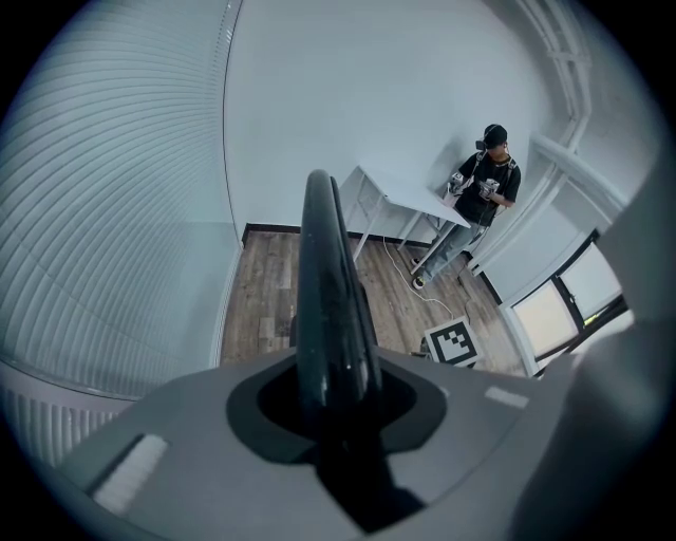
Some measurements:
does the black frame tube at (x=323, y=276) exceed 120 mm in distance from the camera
no
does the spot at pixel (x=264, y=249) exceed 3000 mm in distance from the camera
no
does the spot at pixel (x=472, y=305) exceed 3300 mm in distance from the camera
no
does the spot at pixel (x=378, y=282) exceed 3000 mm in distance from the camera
no
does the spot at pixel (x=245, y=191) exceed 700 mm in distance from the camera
yes
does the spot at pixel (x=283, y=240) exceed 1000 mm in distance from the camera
yes
